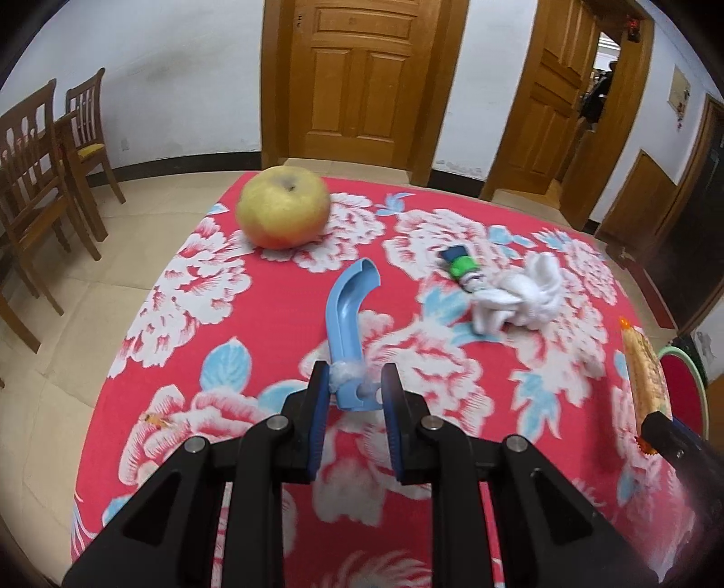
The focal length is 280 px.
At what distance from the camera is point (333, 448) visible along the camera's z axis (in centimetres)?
13.1

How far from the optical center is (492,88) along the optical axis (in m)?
1.01

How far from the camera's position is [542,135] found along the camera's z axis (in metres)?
1.42

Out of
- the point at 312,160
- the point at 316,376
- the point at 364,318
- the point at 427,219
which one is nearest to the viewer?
the point at 316,376

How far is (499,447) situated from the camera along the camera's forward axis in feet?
0.23

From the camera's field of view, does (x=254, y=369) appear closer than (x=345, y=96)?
Yes

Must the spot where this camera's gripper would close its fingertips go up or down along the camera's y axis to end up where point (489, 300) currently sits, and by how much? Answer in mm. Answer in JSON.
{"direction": "up", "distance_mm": 34}

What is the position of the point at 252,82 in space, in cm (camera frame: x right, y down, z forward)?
(-55.8, -113.9, 104.6)

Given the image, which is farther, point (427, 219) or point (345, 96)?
point (345, 96)

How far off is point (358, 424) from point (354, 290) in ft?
0.24

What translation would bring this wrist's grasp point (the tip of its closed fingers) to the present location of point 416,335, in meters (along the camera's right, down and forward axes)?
(0.039, -0.010, 0.054)

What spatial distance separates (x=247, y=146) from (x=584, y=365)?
1.73m

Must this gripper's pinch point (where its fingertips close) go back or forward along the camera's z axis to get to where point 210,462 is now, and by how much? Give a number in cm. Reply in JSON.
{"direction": "back", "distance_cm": 6.8}

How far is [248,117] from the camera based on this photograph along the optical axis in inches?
47.75

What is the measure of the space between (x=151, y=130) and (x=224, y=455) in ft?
6.69

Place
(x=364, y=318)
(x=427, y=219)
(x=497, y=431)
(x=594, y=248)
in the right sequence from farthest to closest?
1. (x=594, y=248)
2. (x=427, y=219)
3. (x=364, y=318)
4. (x=497, y=431)

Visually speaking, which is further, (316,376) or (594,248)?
(594,248)

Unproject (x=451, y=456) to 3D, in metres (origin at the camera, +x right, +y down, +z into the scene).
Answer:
(0.025, 0.041, 0.062)

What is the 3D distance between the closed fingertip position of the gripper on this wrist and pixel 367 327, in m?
0.06

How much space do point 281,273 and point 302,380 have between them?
0.09 meters

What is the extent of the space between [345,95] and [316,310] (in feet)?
5.30

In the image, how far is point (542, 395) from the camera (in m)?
0.16

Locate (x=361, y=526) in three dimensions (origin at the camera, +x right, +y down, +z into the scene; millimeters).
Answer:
(1, 112, 104)

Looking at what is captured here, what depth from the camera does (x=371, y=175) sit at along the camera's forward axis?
5.015ft

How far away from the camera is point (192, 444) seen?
64 millimetres

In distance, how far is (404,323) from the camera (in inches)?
7.49

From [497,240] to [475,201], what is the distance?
0.272 ft
